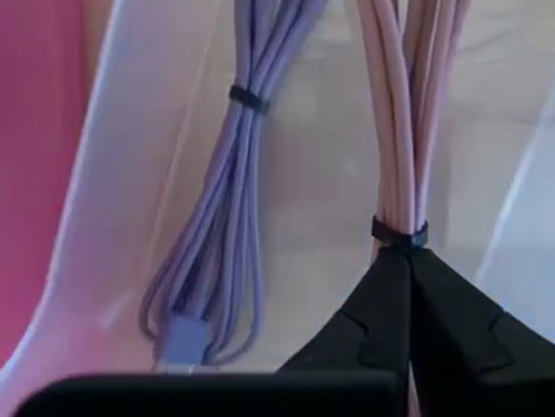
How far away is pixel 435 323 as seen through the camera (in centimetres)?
7.5

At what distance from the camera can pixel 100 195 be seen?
18.9 centimetres

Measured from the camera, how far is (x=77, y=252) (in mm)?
194

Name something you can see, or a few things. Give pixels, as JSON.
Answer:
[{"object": "purple cable", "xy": [233, 141]}]

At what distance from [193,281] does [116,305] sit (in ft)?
0.121

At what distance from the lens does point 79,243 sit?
0.194 m

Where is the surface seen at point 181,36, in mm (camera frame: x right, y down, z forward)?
(-31, -58, 172)

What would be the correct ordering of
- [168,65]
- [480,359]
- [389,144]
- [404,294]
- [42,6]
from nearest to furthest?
1. [480,359]
2. [404,294]
3. [389,144]
4. [42,6]
5. [168,65]

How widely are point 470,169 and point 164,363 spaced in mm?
126

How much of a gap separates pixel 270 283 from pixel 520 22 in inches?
4.98

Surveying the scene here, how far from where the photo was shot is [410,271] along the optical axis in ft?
0.295

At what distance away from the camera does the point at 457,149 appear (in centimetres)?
16.8

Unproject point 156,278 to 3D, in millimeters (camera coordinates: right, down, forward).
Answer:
(-42, 25, 192)

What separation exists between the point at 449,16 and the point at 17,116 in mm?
120

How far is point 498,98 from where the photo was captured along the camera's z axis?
161 millimetres

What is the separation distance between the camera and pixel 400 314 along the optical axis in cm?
7.3

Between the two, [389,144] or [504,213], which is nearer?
[389,144]

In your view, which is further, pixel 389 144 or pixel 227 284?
pixel 227 284
